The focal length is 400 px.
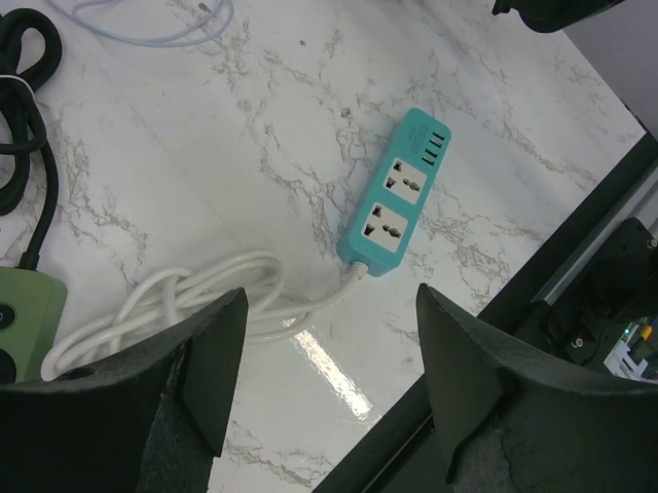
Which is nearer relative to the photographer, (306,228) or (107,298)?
(107,298)

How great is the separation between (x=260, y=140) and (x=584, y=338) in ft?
1.174

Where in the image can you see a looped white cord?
[207, 298]

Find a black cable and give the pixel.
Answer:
(26, 154)

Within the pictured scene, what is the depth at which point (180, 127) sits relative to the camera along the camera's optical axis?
0.335 m

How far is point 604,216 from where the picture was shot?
1.538 ft

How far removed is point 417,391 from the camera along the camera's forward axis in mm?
339

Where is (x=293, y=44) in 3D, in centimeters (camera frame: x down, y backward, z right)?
(-19.9, -39.2, -4.1)

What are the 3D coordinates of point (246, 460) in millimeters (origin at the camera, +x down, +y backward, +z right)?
(152, -285, -63)

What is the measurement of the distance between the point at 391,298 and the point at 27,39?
0.361 m

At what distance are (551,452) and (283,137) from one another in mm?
338

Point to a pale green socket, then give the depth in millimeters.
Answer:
(23, 314), 244 millimeters

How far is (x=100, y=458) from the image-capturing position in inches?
2.37

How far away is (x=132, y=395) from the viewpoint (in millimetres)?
66

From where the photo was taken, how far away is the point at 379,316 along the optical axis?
34.4 cm

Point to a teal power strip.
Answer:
(396, 195)

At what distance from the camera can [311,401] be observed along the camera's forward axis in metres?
0.309

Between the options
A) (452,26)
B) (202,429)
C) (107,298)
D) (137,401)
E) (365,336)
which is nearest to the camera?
(137,401)

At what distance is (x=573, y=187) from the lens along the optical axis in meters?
0.455

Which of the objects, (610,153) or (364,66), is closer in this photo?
(364,66)

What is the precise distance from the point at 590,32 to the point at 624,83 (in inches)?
3.44
